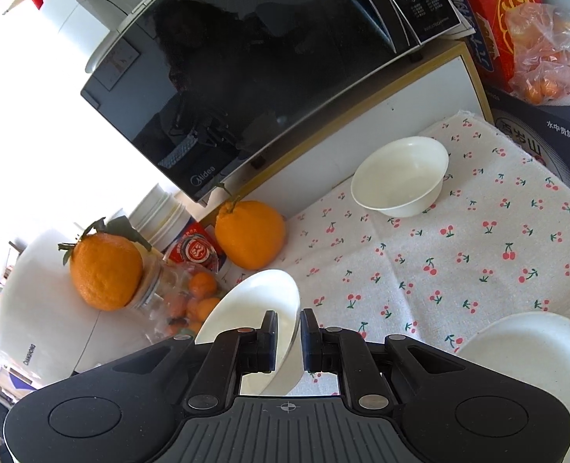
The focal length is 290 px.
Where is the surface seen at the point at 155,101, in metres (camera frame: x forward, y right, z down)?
(0.311, -0.161, -0.163)

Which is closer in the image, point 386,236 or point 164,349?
point 164,349

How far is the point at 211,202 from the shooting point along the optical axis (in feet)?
1.622

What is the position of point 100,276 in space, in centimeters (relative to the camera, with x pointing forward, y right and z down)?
(28.2, -21.2, 4.8)

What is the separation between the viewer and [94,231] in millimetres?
317

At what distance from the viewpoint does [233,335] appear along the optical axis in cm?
9.1

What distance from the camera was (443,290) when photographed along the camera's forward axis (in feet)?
0.724

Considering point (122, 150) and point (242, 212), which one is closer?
point (242, 212)

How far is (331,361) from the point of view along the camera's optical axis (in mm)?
93

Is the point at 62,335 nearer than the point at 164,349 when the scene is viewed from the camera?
No

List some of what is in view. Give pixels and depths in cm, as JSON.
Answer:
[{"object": "bowl", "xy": [401, 182], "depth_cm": 33.3}]

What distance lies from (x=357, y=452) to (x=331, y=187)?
0.425 m

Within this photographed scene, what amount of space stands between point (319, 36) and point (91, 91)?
29.2 centimetres

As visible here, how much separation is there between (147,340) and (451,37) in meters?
0.635

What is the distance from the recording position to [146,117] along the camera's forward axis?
32.0 cm

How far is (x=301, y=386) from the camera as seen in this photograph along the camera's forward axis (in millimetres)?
250

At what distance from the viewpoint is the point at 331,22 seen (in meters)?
0.270

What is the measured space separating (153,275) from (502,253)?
1.246 ft
